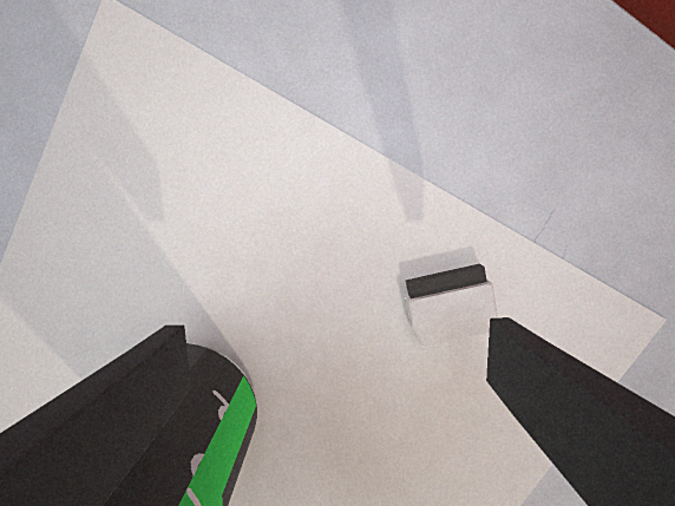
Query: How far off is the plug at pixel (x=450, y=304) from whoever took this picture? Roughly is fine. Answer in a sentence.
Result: The range from the camera to the plug at pixel (x=450, y=304) is 14 cm.
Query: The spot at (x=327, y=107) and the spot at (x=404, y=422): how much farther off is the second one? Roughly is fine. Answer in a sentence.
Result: The camera's distance to the spot at (x=404, y=422) is greater than its distance to the spot at (x=327, y=107) by 3 cm.
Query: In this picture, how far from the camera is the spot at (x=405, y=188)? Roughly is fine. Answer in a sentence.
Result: Relative to the camera, the spot at (x=405, y=188) sits at a depth of 14 cm.
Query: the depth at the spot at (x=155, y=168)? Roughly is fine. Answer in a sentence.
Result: The spot at (x=155, y=168) sits 14 cm from the camera.
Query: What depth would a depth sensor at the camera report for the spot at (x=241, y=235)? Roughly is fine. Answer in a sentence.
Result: As far as I can tell, the spot at (x=241, y=235) is 15 cm from the camera.
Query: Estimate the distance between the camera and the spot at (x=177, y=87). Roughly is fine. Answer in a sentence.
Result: The spot at (x=177, y=87) has a depth from the camera of 14 cm.
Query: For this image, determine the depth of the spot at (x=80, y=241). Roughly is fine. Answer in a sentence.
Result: The estimated depth of the spot at (x=80, y=241) from the camera is 15 cm.
